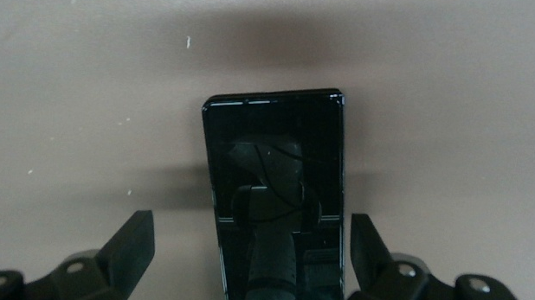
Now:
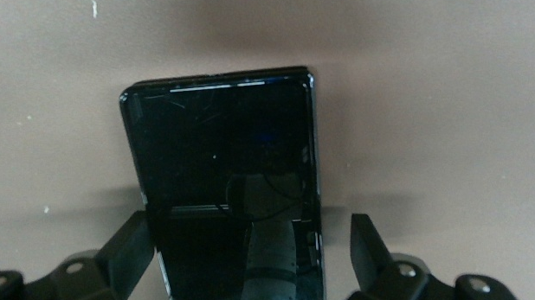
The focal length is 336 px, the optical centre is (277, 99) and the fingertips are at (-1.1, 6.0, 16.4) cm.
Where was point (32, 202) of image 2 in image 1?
[119, 185]
